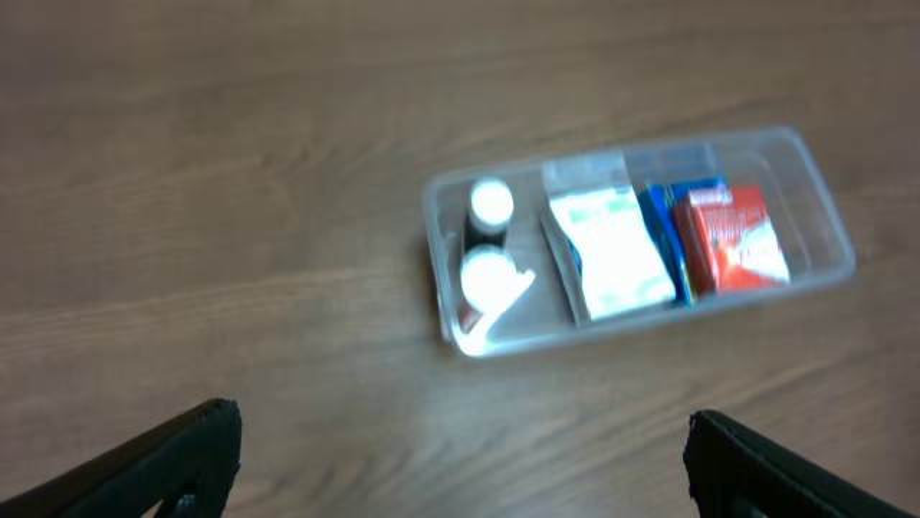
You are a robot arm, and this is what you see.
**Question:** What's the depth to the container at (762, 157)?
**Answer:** Around 39.9cm.

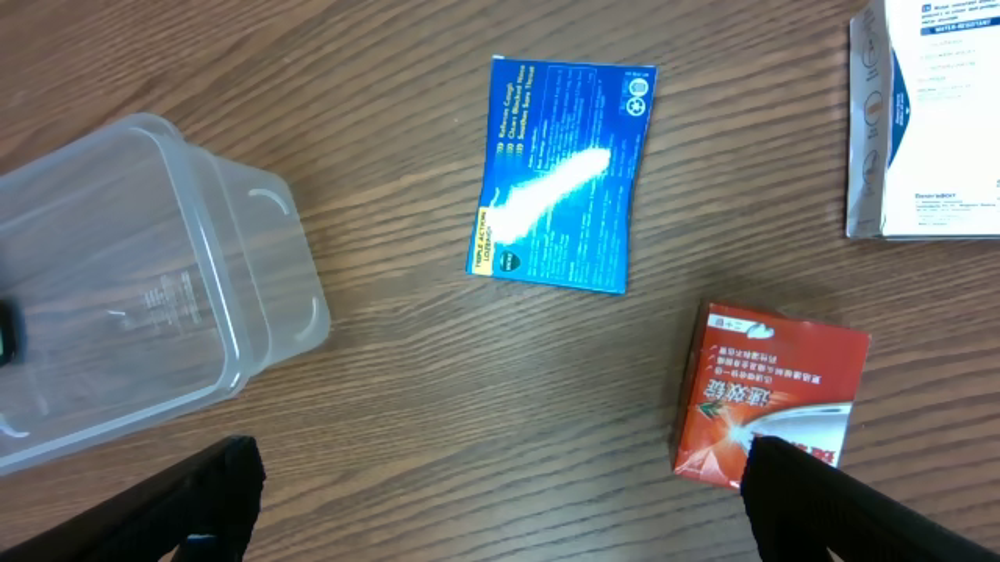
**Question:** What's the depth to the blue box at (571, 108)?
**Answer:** Around 24.9cm.

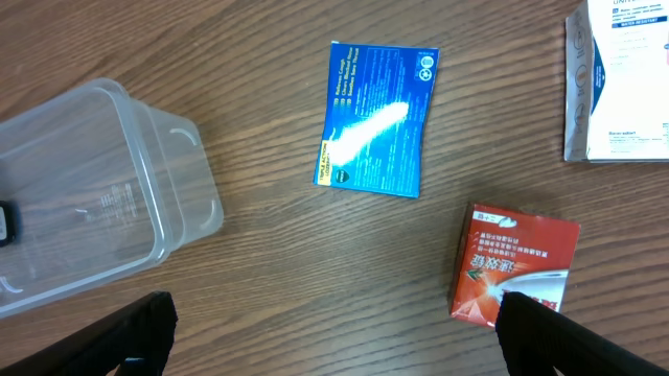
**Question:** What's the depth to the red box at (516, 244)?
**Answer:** Around 23.6cm.

